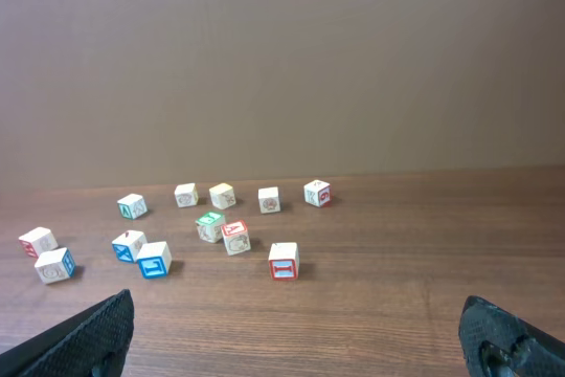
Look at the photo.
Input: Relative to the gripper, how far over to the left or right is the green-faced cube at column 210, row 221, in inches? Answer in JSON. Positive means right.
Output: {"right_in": -4.7}
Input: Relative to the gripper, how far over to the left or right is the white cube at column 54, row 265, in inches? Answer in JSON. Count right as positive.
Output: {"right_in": -11.8}
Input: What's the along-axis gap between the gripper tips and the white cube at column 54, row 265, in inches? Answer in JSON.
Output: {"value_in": 10.4}
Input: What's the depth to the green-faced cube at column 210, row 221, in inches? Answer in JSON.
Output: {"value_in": 18.2}
